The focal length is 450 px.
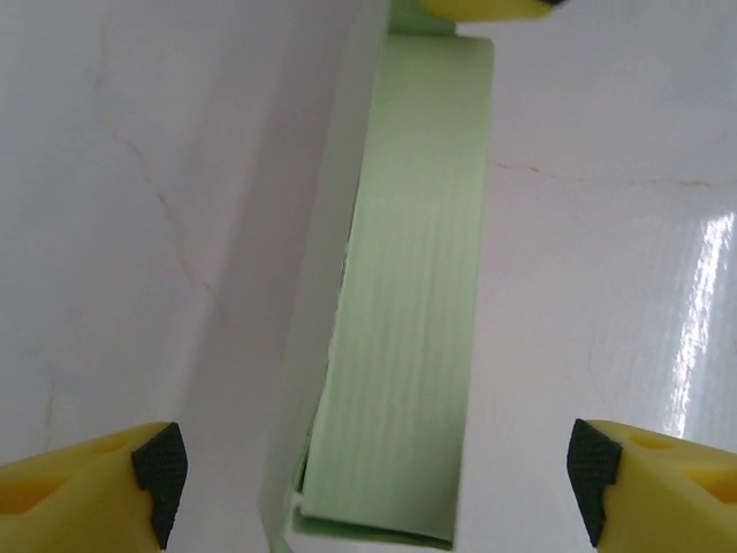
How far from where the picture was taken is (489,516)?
0.211 metres

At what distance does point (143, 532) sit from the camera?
7.9 cm

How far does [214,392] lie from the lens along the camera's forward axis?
0.802 ft

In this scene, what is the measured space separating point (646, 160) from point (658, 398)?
11.6 cm

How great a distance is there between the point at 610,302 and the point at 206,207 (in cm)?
22.3

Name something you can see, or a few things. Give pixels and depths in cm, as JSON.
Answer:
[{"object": "paper box", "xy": [403, 289], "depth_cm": 12.3}]

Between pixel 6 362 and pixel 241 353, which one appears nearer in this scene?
pixel 241 353

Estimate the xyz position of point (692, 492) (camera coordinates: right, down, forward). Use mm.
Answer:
(45, 30, 63)

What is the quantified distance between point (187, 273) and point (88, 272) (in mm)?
66

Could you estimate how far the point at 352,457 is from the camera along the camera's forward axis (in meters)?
0.112

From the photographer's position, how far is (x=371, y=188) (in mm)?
129

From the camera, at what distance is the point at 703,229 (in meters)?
0.217

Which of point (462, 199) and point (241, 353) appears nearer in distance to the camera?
point (462, 199)

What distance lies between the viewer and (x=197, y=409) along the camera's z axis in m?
0.244

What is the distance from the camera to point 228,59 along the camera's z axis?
279 mm

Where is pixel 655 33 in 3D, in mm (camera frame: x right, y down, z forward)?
(151, -128, 236)

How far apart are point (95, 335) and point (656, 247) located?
0.308 m

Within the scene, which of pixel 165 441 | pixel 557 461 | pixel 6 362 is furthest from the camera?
pixel 6 362
